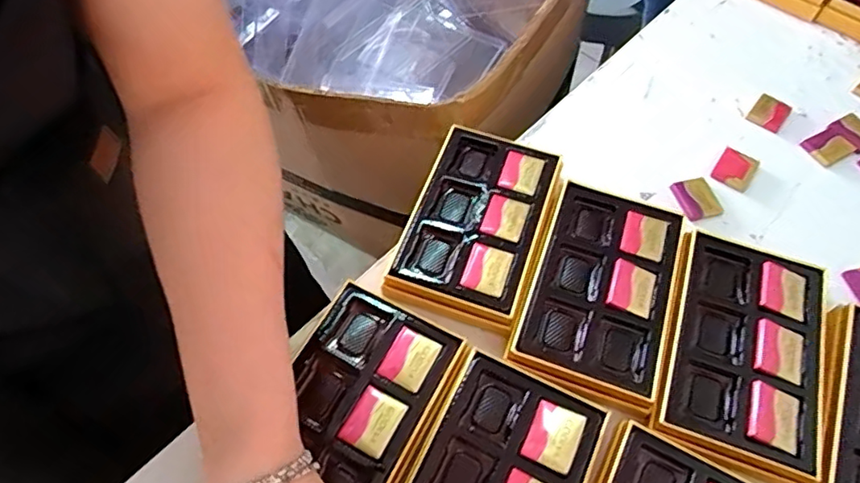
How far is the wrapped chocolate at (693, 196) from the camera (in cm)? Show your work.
Edge pixels: (685, 180), (707, 218)
Actual size ≈ 3.8 cm
Size in pixels = √((707 - 685)² + (218 - 180)²) = 44 px
Focal length ≈ 570 px
Distance from the camera = focal length × actual size / size in pixels = 570 × 3.8 / 44 = 49.2 cm
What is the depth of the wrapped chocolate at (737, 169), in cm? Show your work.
Edge pixels: (717, 160), (753, 178)
Actual size ≈ 3.6 cm
Size in pixels = √((753 - 717)² + (178 - 160)²) = 40 px
Distance from the camera = focal length × actual size / size in pixels = 570 × 3.6 / 40 = 51.3 cm
